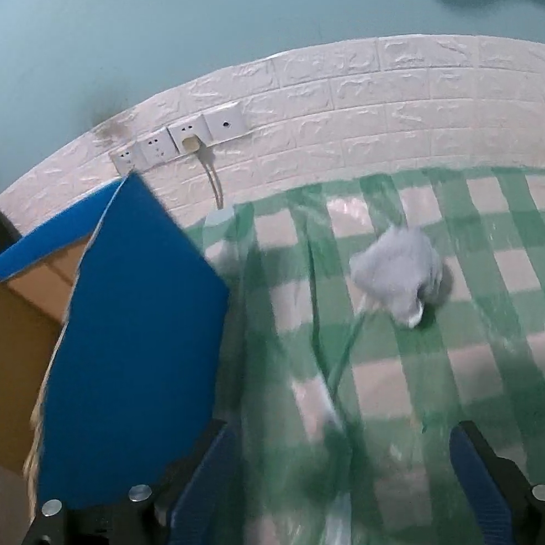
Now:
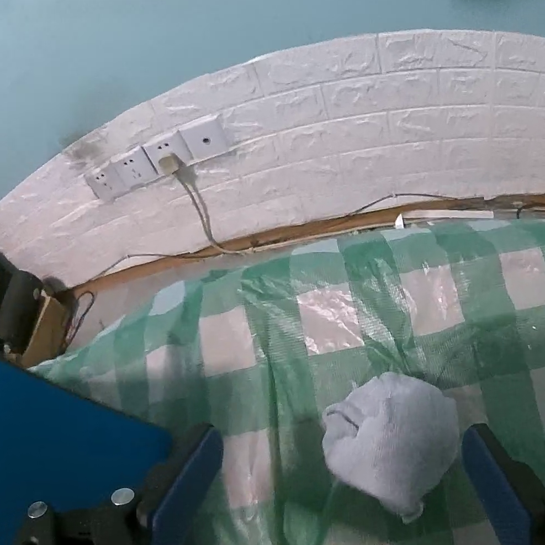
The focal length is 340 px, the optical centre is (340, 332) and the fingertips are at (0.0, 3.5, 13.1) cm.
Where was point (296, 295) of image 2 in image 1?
[327, 202]
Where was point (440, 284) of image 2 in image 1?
[426, 196]
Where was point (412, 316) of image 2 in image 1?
[407, 215]
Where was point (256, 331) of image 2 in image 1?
[298, 224]
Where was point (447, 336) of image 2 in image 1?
[432, 227]
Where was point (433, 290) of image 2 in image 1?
[421, 200]
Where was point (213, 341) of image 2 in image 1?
[266, 231]
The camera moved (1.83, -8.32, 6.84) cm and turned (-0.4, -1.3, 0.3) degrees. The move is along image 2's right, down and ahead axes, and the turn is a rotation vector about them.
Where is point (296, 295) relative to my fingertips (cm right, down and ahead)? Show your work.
Same point in image 1: (327, 202)
Lens distortion: too large to triangulate
Depth by eye ≈ 18.4 cm
Right of the camera = (x - centre x) * depth / focal length = (296 - 340) * 18.4 / 340 = -2.4 cm
Down from the camera = (y - centre y) * depth / focal length = (295 - 332) * 18.4 / 340 = -2.0 cm
Offset = (right, down, depth) - fingertips = (-2.4, -2.0, 18.4) - (0.0, 3.5, 13.1) = (-2.4, -5.5, 5.3) cm
Between the fingers? no
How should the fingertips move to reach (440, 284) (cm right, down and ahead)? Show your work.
Same point in image 1: (426, 196)
Lens distortion: too large to triangulate
Depth by eye ≈ 17.7 cm
Right of the camera ≈ 5.4 cm
Down from the camera ≈ -2.6 cm
Offset = (right, down, depth) - fingertips = (5.4, -2.6, 17.7) - (0.0, 3.5, 13.1) = (5.4, -6.1, 4.6) cm
Between the fingers? no
